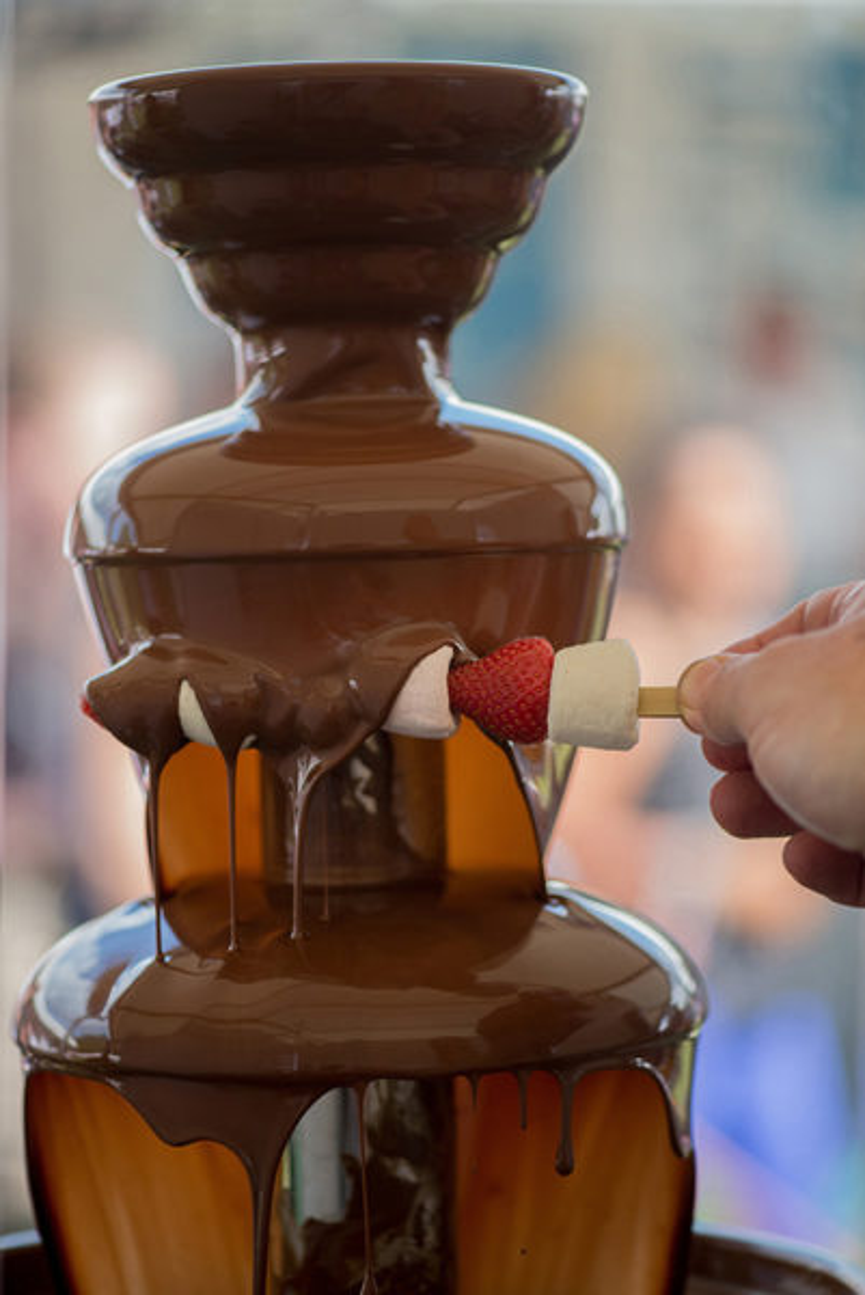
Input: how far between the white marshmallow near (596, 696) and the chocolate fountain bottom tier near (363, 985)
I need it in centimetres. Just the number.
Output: 9.7
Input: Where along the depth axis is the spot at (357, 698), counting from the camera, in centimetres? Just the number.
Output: 68.1
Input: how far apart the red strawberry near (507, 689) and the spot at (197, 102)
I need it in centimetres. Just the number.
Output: 17.7
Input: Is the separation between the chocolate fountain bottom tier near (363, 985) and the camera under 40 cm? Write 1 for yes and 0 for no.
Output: 0
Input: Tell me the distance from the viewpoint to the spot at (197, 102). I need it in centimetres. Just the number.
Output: 70.3
